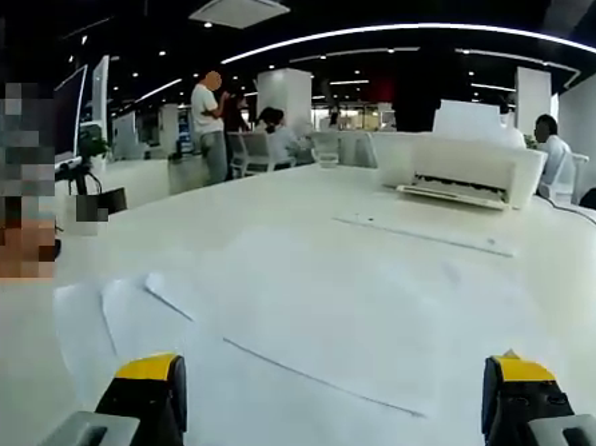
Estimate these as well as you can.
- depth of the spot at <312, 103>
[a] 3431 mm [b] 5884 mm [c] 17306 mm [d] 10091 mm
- [b] 5884 mm
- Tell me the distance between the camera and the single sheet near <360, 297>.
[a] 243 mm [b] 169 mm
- [a] 243 mm
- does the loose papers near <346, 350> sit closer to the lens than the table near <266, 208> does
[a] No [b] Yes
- [b] Yes
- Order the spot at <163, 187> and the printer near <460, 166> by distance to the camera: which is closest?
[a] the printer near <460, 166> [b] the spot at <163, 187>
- [a] the printer near <460, 166>
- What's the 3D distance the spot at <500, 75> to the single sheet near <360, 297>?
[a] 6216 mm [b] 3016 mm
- [a] 6216 mm
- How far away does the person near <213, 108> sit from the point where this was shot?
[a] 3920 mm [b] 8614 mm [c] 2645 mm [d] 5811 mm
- [c] 2645 mm
